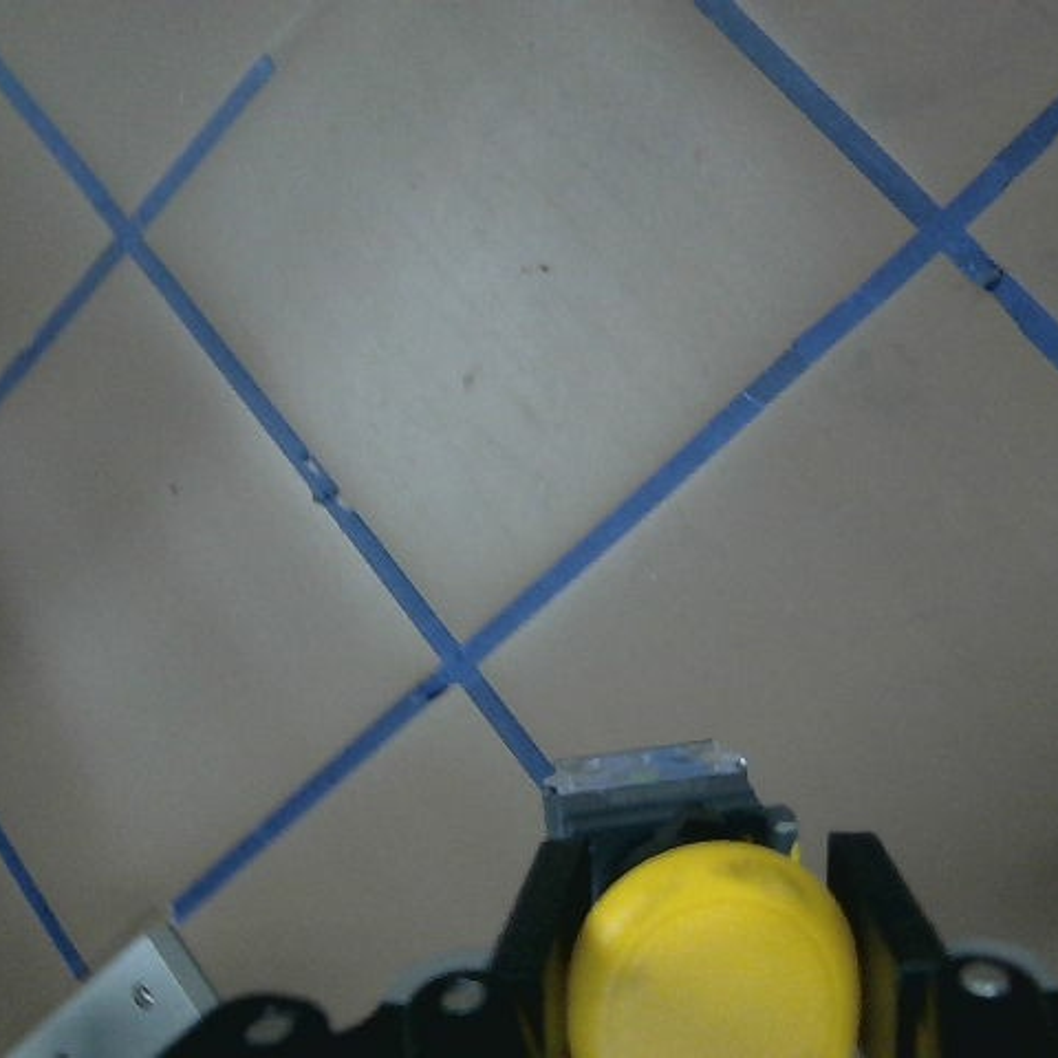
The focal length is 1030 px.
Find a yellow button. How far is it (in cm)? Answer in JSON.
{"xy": [715, 948], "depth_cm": 13.1}
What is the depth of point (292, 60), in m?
0.43
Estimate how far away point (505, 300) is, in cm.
39.9
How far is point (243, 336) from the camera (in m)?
0.44
